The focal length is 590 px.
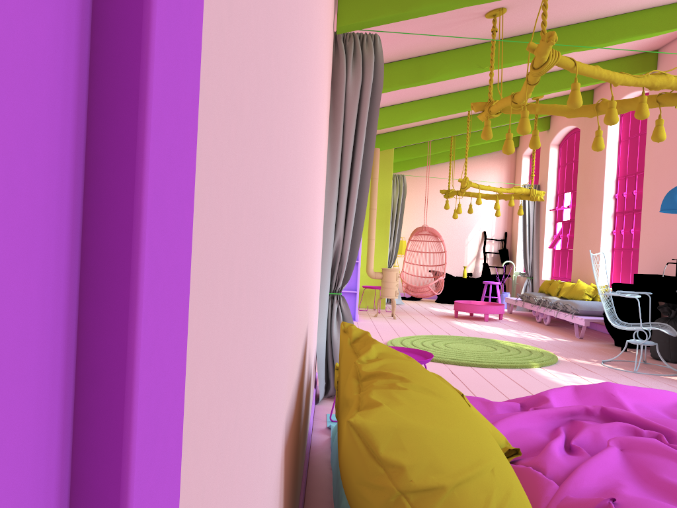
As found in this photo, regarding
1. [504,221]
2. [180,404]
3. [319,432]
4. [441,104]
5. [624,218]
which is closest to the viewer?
[180,404]

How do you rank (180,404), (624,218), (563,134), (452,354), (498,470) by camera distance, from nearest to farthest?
(180,404) → (498,470) → (452,354) → (624,218) → (563,134)

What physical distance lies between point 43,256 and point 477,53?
6.55 m

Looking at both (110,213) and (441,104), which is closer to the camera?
(110,213)

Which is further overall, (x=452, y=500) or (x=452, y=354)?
(x=452, y=354)

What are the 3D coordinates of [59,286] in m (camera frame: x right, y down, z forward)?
(-0.09, 0.01, 0.20)

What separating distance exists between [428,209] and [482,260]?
1.84 metres

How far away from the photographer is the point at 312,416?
3.45 meters

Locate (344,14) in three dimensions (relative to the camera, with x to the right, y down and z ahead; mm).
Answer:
(40, -1733, 4135)

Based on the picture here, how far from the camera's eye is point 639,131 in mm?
9022

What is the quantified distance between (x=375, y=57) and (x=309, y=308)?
2.92 meters

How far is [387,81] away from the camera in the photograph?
616cm

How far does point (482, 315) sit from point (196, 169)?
11207 millimetres

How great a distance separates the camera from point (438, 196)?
47.5 ft

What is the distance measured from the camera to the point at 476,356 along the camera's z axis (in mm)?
6133

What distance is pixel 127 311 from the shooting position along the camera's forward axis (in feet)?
0.71

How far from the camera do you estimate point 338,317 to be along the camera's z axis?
175 inches

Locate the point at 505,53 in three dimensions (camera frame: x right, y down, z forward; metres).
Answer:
(1.76, -2.18, 6.17)

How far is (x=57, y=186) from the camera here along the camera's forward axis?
19 cm

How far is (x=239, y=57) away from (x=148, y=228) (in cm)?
25

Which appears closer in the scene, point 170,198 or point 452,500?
point 170,198

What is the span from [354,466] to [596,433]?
5.08 feet

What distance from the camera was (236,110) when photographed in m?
0.43
